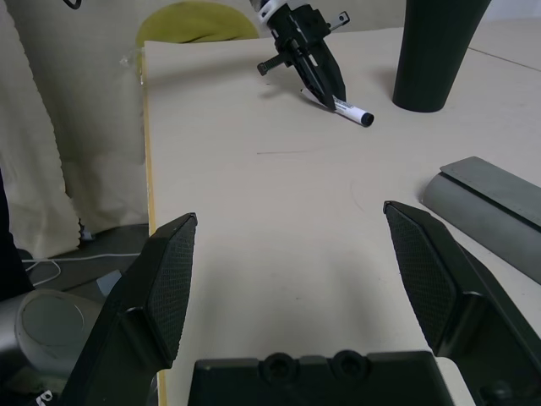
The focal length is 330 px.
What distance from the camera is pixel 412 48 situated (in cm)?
32.7

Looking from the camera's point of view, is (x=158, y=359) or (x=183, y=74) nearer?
(x=158, y=359)

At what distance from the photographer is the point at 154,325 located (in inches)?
3.22

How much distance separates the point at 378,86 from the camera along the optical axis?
1.366 ft

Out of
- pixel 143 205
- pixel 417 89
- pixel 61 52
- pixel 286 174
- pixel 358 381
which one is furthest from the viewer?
pixel 143 205

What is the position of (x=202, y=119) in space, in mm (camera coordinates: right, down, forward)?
(-65, -84, 339)

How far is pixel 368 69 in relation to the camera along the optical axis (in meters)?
0.467

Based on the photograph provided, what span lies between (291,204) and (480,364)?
0.546 ft

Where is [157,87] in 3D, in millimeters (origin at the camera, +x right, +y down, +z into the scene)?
(-134, -141, 407)

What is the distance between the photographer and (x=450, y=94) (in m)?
0.396

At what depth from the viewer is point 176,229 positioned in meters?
0.110

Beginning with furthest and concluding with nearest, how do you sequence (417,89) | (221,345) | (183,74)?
1. (183,74)
2. (417,89)
3. (221,345)

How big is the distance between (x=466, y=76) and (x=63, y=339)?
556 mm

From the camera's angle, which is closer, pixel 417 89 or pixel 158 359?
pixel 158 359

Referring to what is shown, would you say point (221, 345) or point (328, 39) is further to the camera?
point (328, 39)

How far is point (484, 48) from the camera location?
0.558 meters

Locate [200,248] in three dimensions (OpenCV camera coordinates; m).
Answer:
(-0.041, 0.028, 0.206)

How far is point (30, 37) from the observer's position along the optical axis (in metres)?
0.825

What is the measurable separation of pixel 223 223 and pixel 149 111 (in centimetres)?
20.0

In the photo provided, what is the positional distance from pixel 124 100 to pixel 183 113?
72.9 centimetres

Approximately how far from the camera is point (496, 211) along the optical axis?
7.48 inches

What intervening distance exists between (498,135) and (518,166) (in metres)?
0.052

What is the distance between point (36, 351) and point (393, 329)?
27.7 centimetres
